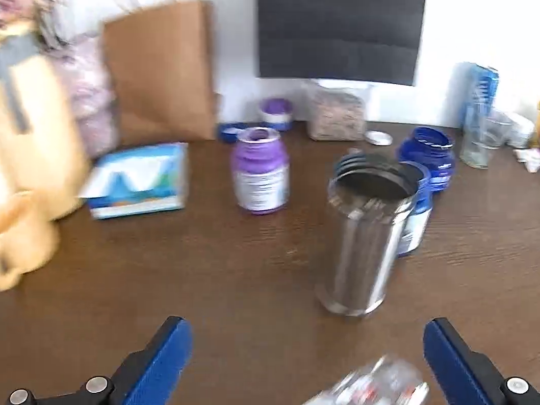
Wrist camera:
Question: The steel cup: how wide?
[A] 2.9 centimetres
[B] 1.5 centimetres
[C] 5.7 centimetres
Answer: [C] 5.7 centimetres

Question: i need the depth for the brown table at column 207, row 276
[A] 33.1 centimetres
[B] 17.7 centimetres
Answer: [A] 33.1 centimetres

